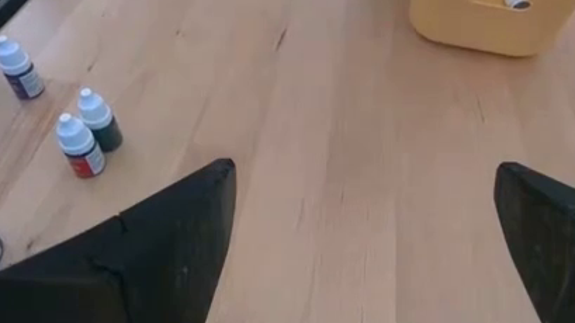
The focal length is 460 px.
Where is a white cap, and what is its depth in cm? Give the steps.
Position in the image: (96, 114)
Edge pixels: (80, 95), (106, 125)
Size in the image = sqrt((106 - 80)^2 + (125 - 95)^2) = 40 px
Actual size: about 2.2 cm
Distance from the camera = focal length * actual size / size in the image = 460 * 2.2 / 40 = 25.3 cm
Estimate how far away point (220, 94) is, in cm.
33.7
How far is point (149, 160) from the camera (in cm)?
29.2
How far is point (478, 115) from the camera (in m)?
0.343
